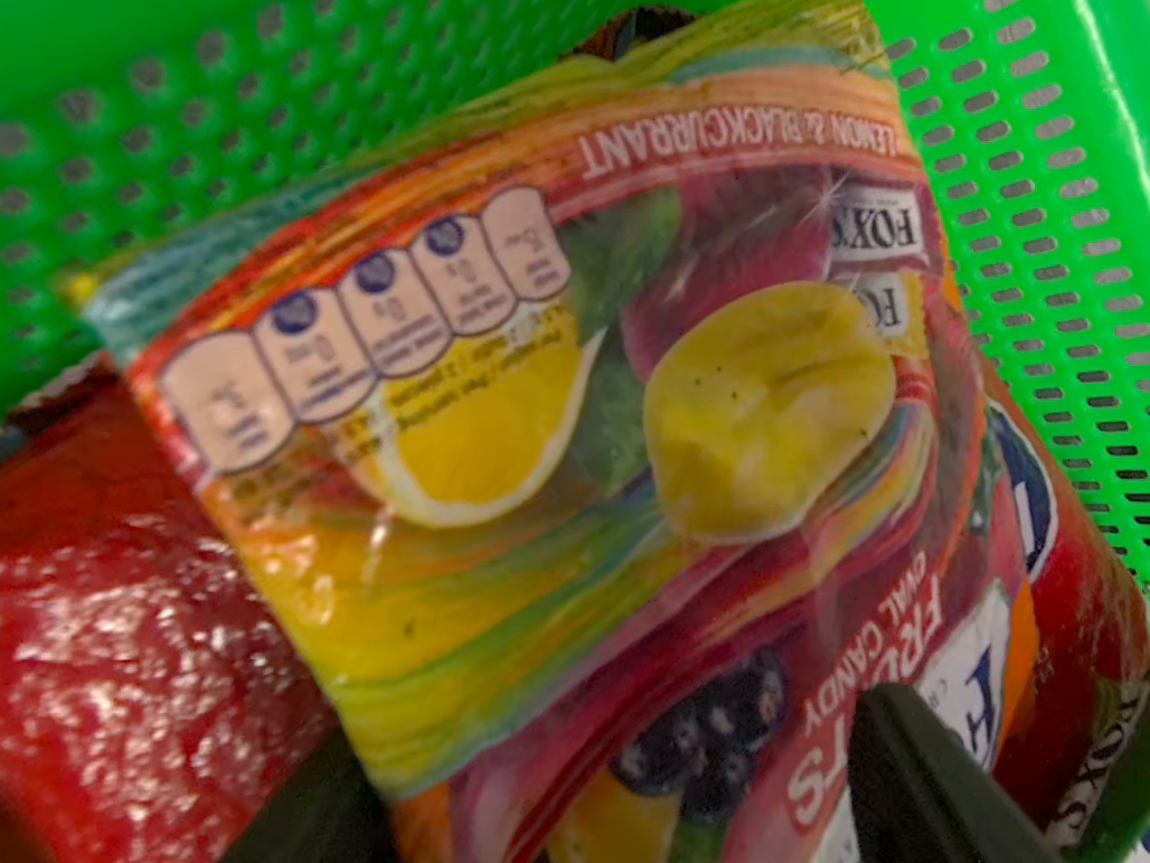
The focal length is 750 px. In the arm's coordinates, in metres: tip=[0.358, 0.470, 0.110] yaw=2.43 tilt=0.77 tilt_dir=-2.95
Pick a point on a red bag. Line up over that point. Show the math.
Red bag: pixel (99, 606)
Going straight down, the gripper lands at: (639, 756)
Offset right in the picture ~ -0.061 m
Offset up in the picture ~ 0.016 m
Picture right, in the arm's axes = (cos(yaw), sin(yaw)) = (cos(2.43), sin(2.43)) = (-0.757, 0.653)
Picture up, in the arm's axes = (-sin(yaw), cos(yaw)) = (-0.653, -0.757)
Move = offset right * picture right + offset up * picture up = -0.061 * (-0.757, 0.653) + 0.016 * (-0.653, -0.757) = (0.036, -0.052) m
Target = tip + move = (0.358, 0.470) + (0.036, -0.052) = (0.394, 0.418) m
Length of the move = sqrt(0.036**2 + (-0.052)**2) = 0.063 m
Lined up to begin with (within 0.02 m)? 0.063 >= 0.02, so no
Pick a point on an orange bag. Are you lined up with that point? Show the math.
Orange bag: pixel (563, 432)
Going straight down, the gripper lands at: (639, 756)
Offset right in the picture ~ -0.013 m
Offset up in the picture ~ 0.038 m
Picture right, in the arm's axes = (cos(yaw), sin(yaw)) = (cos(2.43), sin(2.43)) = (-0.757, 0.653)
Picture up, in the arm's axes = (-sin(yaw), cos(yaw)) = (-0.653, -0.757)
Move = offset right * picture right + offset up * picture up = -0.013 * (-0.757, 0.653) + 0.038 * (-0.653, -0.757) = (-0.015, -0.037) m
Target = tip + move = (0.358, 0.470) + (-0.015, -0.037) = (0.343, 0.433) m
Length of the move = sqrt((-0.015)**2 + (-0.037)**2) = 0.040 m
Lined up (within 0.02 m)? 0.040 >= 0.02, so no
